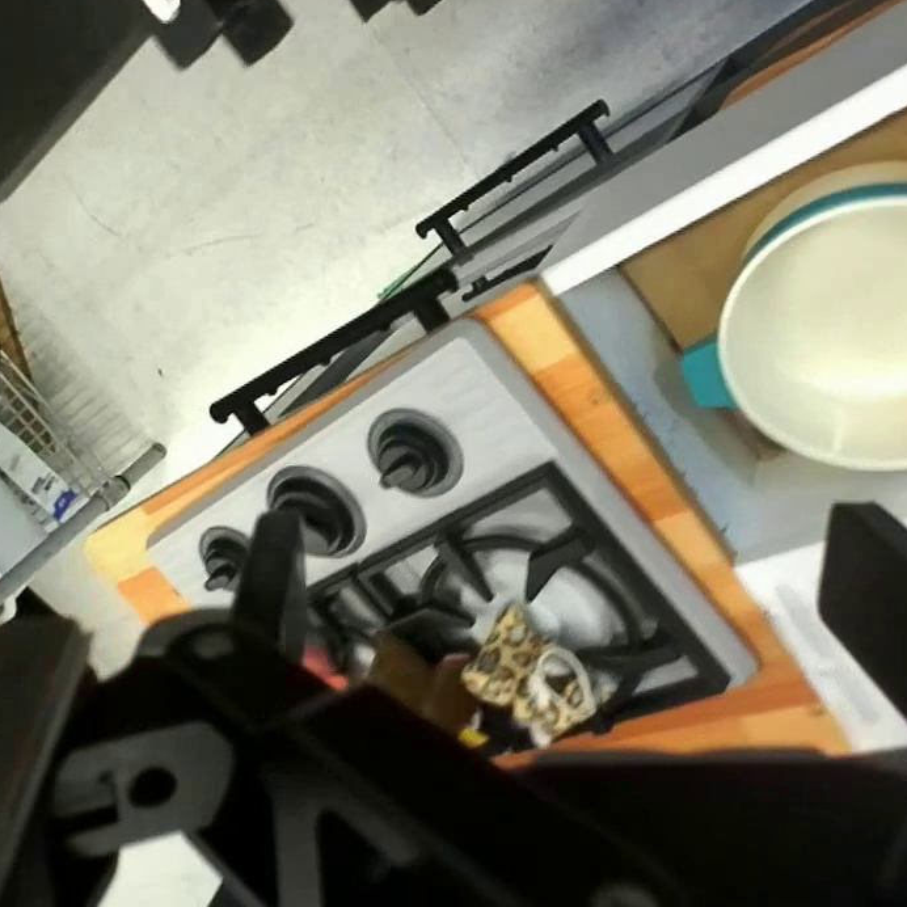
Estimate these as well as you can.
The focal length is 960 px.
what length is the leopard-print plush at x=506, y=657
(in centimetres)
6.0 cm

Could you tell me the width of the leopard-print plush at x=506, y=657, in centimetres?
4.2 cm

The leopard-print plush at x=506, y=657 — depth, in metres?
0.464 m

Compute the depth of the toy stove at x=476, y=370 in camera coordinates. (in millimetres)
429 mm

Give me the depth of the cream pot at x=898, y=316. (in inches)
17.0 in

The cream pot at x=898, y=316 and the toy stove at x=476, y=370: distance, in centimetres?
19.1 cm

